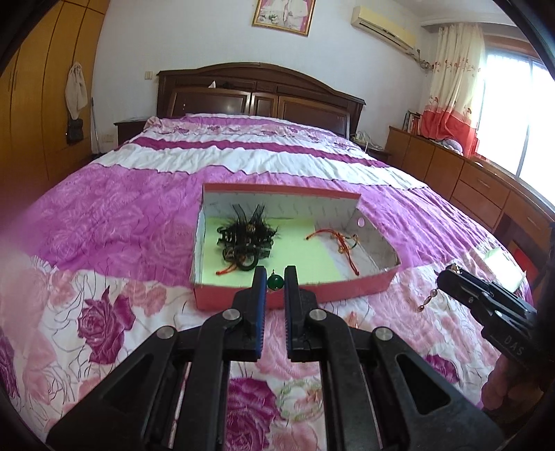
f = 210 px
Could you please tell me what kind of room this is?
A bedroom
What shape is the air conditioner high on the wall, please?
It is a long, roughly rectangular block.
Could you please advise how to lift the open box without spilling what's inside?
Hold it by opposite sides and keep it level as you lift.
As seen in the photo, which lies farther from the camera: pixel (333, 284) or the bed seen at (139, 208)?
The bed seen at (139, 208) is the farther one.
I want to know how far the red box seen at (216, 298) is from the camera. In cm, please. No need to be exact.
I'd say 21 cm.
